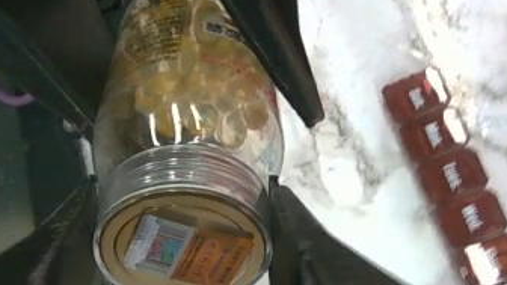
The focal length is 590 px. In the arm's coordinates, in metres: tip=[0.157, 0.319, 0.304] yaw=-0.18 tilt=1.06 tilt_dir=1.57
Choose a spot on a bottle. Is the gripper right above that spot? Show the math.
Bottle: at (189, 145)
Going straight down, the gripper lands at: (188, 197)
Gap right in the image: about 0.007 m
Gap up in the image: about 0.010 m
Image right, in the arm's axes = (cos(yaw), sin(yaw)) = (cos(-0.18), sin(-0.18)) = (0.984, -0.179)
Image up, in the arm's axes = (-sin(yaw), cos(yaw)) = (0.179, 0.984)
Move = gap right * image right + gap up * image up = 0.007 * (0.984, -0.179) + 0.010 * (0.179, 0.984) = (0.009, 0.009) m
Target = tip + move = (0.157, 0.319) + (0.009, 0.009) = (0.166, 0.328) m
Distance to move = sqrt(0.009^2 + 0.009^2) = 0.013 m
Lined up (within 0.02 m)? 0.013 < 0.02, so yes
